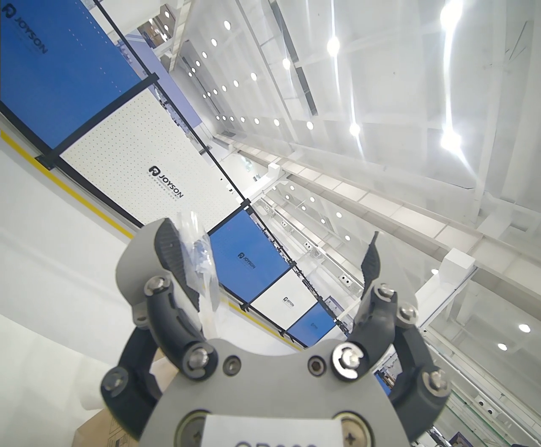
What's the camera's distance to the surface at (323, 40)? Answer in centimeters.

722 cm.

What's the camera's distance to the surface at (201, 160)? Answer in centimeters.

208 cm.

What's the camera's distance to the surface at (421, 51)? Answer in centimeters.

522 cm.

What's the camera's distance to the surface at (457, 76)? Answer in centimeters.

493 cm.

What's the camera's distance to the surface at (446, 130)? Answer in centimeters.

597 cm.

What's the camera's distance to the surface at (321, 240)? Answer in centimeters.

1321 cm.

